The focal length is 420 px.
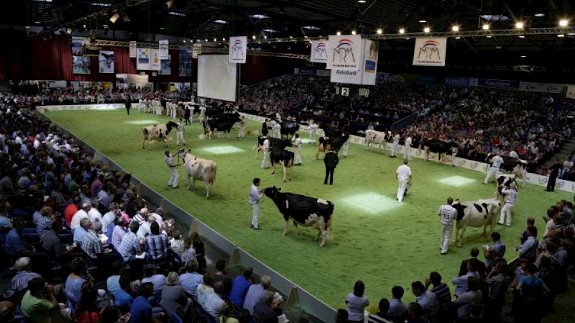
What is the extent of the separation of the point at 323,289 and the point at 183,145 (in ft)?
46.7

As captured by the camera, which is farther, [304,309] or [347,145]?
[347,145]

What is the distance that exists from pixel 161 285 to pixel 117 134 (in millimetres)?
18544

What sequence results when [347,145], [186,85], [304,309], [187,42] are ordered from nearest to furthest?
1. [304,309]
2. [347,145]
3. [187,42]
4. [186,85]

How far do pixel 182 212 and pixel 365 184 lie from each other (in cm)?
732

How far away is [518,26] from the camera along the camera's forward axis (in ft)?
45.6

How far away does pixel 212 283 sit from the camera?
613cm

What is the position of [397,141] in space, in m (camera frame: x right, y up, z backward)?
(5.21, 0.94, -20.12)

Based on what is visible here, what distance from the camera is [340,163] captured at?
18797 millimetres

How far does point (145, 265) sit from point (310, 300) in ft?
9.55

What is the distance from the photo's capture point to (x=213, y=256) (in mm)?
9188

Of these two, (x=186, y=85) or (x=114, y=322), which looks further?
(x=186, y=85)

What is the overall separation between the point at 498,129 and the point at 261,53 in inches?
748

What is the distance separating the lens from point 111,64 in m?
40.0

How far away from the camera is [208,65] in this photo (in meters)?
31.0

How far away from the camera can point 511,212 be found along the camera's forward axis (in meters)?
12.8

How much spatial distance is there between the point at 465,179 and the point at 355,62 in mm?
6581

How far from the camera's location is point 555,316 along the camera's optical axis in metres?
7.53

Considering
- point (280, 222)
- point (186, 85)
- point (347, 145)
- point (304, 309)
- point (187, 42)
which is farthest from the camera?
point (186, 85)

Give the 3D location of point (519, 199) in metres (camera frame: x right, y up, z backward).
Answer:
(8.11, -1.35, -14.81)

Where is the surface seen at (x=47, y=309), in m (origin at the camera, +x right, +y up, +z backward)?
(-2.83, -1.74, -4.98)

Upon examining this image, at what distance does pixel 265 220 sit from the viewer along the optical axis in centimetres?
1141

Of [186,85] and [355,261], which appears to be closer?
[355,261]
